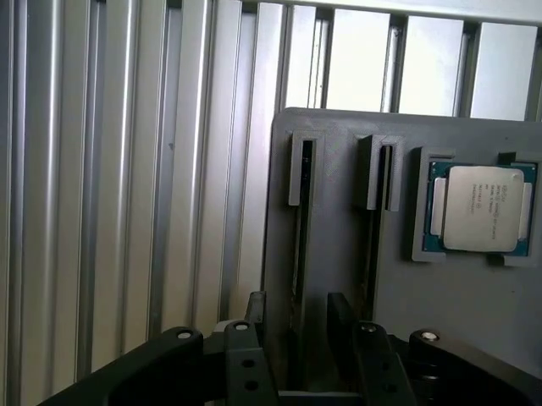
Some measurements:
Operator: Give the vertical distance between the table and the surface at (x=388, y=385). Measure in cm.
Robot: 11.0 centimeters
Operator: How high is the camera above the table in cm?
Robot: 18.3 centimeters
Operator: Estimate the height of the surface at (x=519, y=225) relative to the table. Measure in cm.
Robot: 1.9 centimeters
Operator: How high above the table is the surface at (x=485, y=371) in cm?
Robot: 10.3 centimeters
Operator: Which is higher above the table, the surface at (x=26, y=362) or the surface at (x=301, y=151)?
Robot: The surface at (x=301, y=151)
